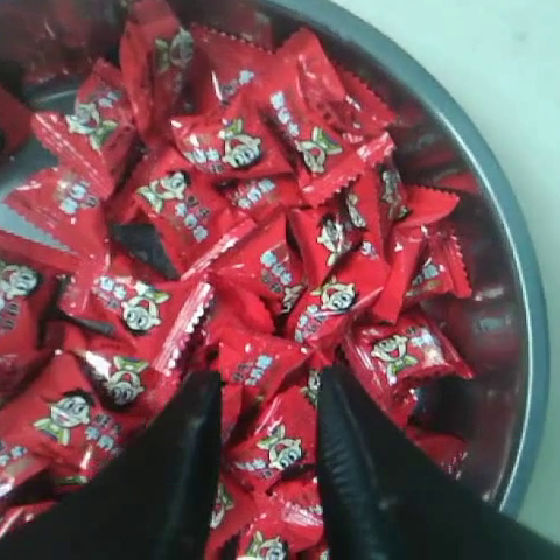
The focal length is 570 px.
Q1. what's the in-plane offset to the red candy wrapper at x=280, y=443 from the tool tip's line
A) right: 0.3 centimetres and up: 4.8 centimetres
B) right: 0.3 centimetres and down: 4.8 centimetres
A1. B) right: 0.3 centimetres and down: 4.8 centimetres

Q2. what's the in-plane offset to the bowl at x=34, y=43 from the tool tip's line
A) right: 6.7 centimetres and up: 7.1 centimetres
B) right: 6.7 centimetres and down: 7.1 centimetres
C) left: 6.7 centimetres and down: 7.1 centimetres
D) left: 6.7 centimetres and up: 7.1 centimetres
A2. D) left: 6.7 centimetres and up: 7.1 centimetres

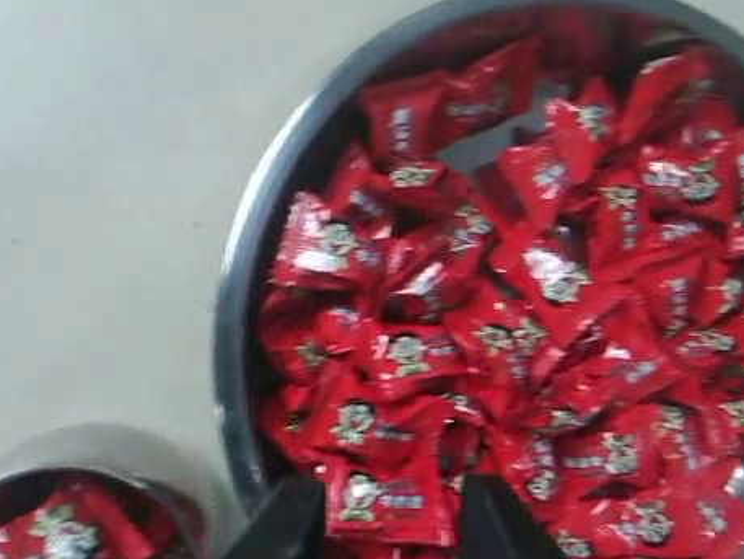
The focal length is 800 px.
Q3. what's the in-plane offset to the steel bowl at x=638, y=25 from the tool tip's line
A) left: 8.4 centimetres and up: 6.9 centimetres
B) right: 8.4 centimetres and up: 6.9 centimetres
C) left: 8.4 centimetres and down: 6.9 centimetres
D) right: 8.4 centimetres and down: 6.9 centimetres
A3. B) right: 8.4 centimetres and up: 6.9 centimetres

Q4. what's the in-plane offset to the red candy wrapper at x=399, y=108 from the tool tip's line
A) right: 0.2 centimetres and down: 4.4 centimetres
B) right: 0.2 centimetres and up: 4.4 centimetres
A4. B) right: 0.2 centimetres and up: 4.4 centimetres

